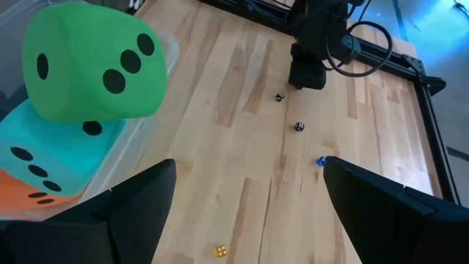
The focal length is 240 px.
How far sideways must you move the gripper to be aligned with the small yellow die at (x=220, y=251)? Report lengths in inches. 1 inch left
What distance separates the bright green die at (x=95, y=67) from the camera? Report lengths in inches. roughly 6 inches
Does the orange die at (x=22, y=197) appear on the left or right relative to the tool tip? left
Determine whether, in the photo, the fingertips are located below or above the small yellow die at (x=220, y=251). above
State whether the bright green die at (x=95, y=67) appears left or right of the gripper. left
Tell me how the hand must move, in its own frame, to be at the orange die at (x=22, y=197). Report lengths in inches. 10 inches to the left; 4 inches down; 5 inches forward
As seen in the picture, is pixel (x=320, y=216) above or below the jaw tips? below
